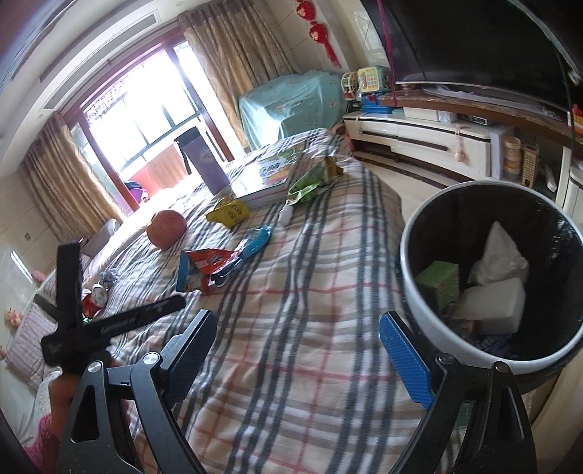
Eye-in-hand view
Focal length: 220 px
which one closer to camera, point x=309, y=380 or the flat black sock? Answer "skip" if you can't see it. skip
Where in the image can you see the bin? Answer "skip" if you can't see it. x=412, y=292
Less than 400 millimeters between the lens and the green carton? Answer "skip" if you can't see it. Yes.
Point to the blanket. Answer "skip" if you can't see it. x=310, y=328
